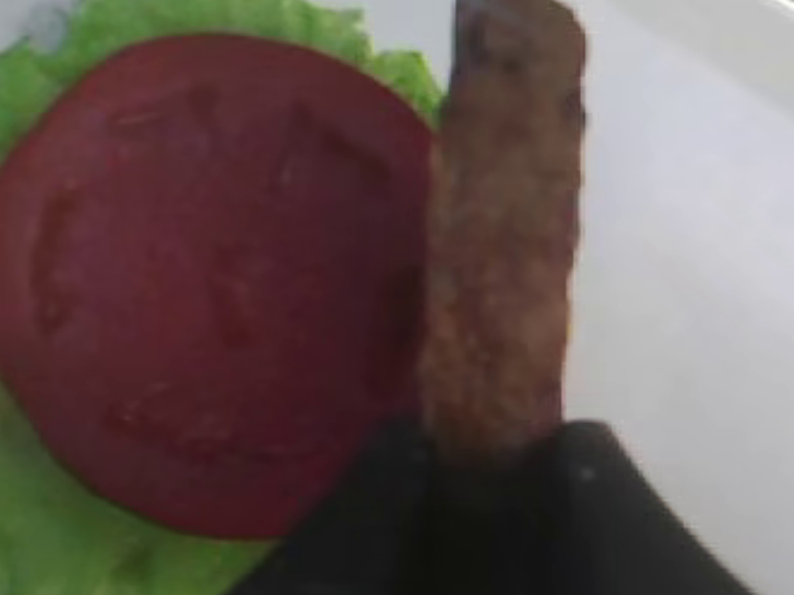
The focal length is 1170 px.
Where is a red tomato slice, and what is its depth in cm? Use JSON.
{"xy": [197, 245], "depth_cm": 19.8}
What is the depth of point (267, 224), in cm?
20.1
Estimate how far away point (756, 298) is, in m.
0.241
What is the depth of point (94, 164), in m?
0.194
